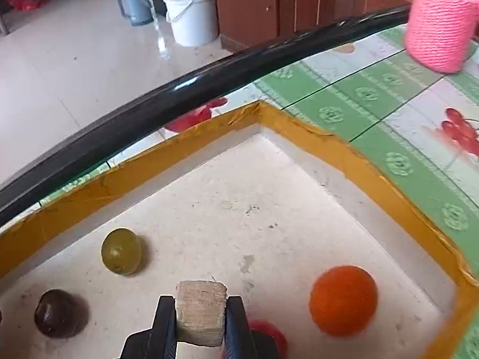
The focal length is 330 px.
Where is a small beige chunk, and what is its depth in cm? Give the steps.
Pixel: (200, 302)
Edges: (176, 311), (224, 315)
Size in the image = sqrt((224 - 176)^2 + (315 - 311)^2) = 48 px
Actual size: about 1.6 cm
Depth = focal length * actual size / size in the image = 330 * 1.6 / 48 = 11.0 cm
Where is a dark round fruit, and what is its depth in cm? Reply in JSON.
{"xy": [59, 312], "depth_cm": 16.0}
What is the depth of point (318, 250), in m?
0.179
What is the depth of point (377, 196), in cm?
15.7
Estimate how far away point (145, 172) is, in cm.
19.9
